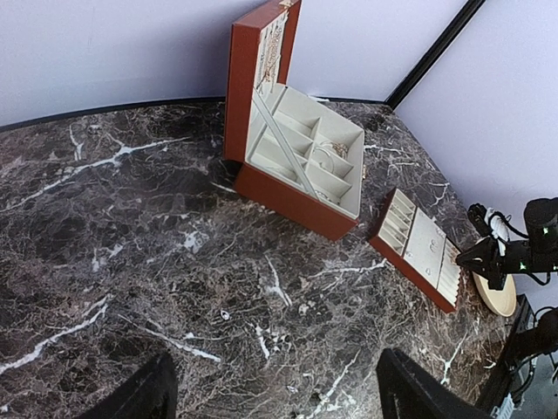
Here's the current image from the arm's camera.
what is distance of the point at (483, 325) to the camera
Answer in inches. 19.1 inches
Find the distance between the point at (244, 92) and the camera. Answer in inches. 11.5 inches
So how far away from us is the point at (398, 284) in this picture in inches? 17.6 inches
